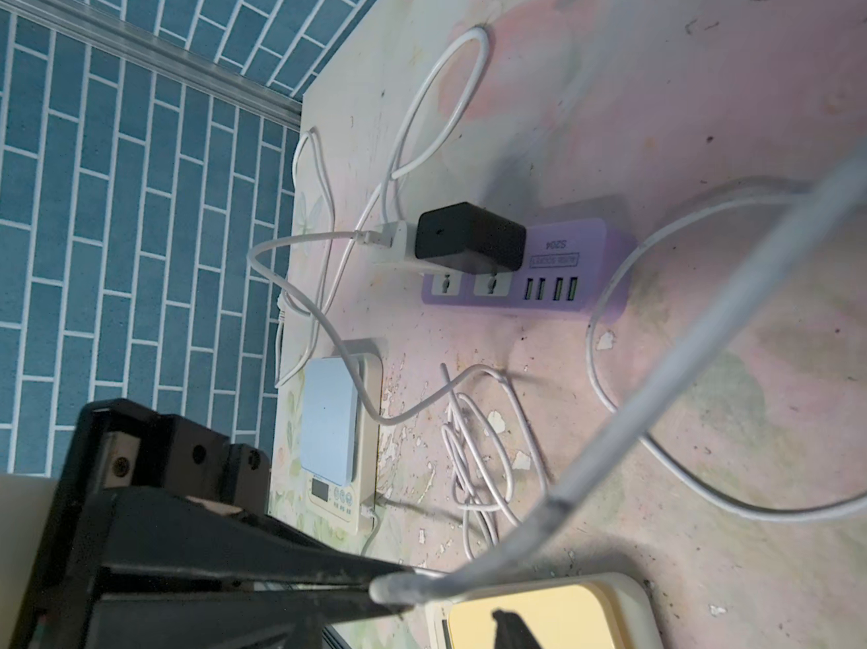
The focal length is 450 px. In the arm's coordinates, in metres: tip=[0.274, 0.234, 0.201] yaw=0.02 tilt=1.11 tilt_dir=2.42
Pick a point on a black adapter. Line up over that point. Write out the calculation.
Black adapter: at (472, 237)
Going straight down, the gripper lands at: (753, 550)
Offset right in the picture ≈ -0.089 m
Offset up in the picture ≈ 0.154 m
Picture right, in the arm's axes = (cos(yaw), sin(yaw)) = (cos(0.02), sin(0.02)) = (1.000, 0.020)
Picture up, in the arm's axes = (-sin(yaw), cos(yaw)) = (-0.020, 1.000)
Move = offset right × picture right + offset up × picture up = -0.089 × (1.000, 0.020) + 0.154 × (-0.020, 1.000) = (-0.092, 0.152) m
Target = tip + move = (0.274, 0.234) + (-0.092, 0.152) = (0.182, 0.386) m
Length of the move = √((-0.092)² + 0.152²) = 0.178 m
Lined up before moving (within 0.02 m)? 0.178 ≥ 0.02, so no
